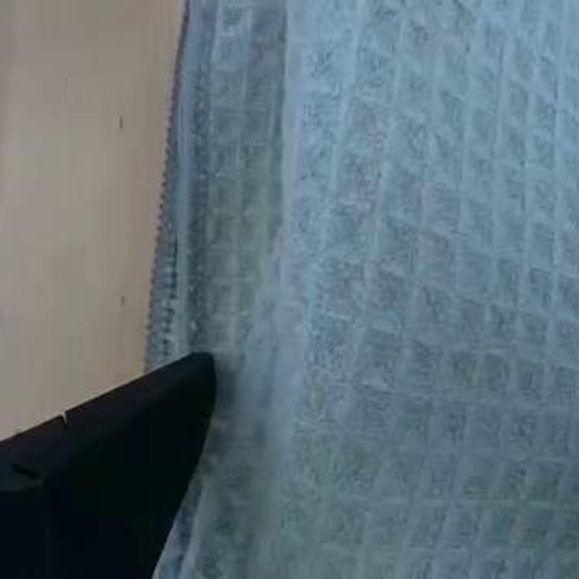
**Question:** How far the fingers are from the roll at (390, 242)? Answer in centimeters.
**Answer:** 3.8

